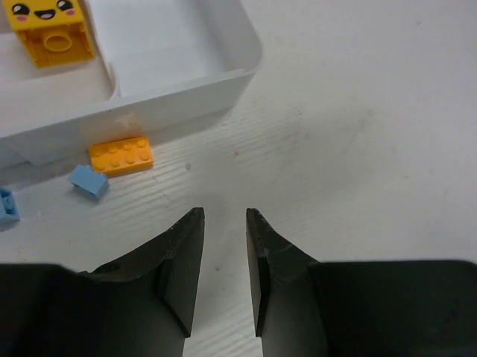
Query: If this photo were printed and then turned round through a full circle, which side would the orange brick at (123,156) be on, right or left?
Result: left
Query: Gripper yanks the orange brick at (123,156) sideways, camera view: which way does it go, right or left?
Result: right
